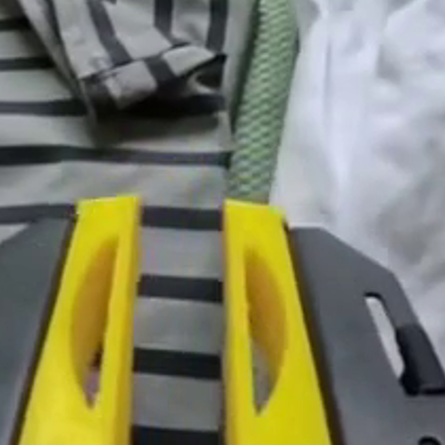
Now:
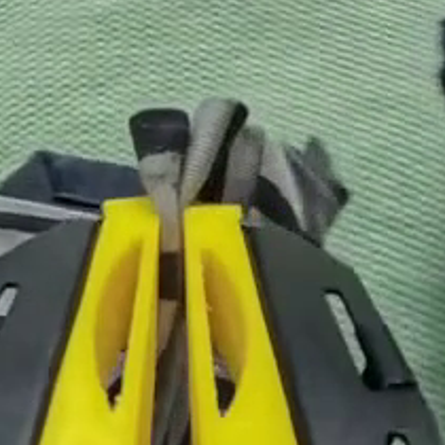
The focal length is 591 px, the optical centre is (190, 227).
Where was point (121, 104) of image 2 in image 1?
out of view
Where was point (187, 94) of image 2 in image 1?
out of view
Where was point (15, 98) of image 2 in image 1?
out of view
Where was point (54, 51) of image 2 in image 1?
out of view
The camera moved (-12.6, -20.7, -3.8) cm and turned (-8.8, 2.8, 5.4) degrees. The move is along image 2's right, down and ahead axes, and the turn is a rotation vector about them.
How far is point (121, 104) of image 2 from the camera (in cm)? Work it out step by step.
Match in image 1: out of view, so can't triangulate
Depth by eye ≈ 39.2 cm
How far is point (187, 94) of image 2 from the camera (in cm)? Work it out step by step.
Match in image 1: out of view, so can't triangulate
Depth by eye ≈ 39.0 cm
